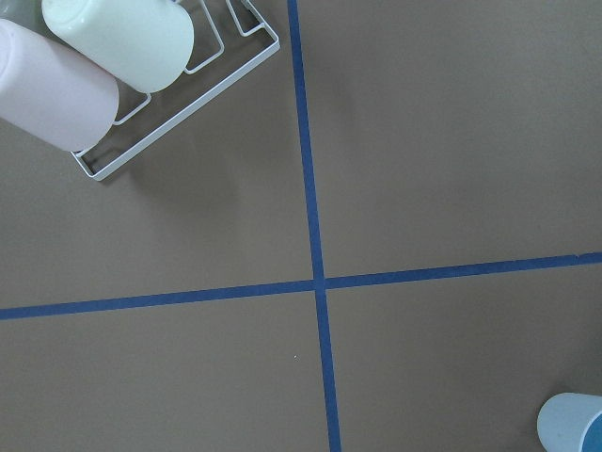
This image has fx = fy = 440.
Measured from the camera, point (319, 426) is 38.8 cm away.
The vector from point (324, 92) to point (346, 240) has a length of 14.7 cm.
Between point (94, 104) and point (523, 21), the more distant from the lens is point (523, 21).
The distance between the lens and point (324, 92) is 42.9 cm.
